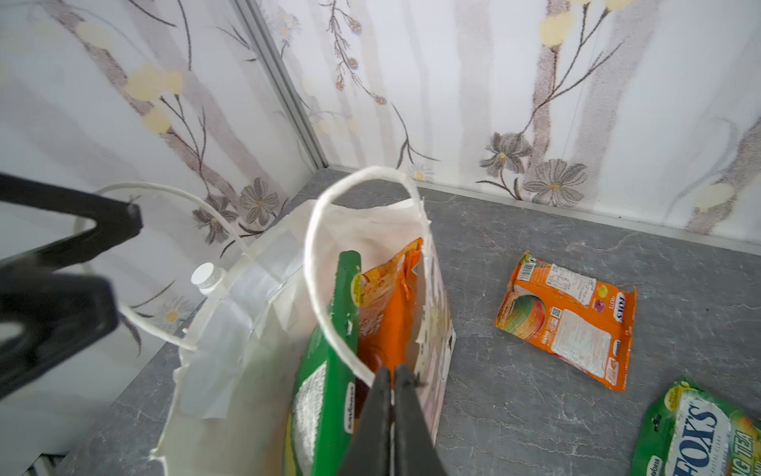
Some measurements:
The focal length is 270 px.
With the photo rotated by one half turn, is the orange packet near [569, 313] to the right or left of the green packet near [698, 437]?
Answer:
right
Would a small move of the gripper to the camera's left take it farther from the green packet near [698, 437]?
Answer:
yes
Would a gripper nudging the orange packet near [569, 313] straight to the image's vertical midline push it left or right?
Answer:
left
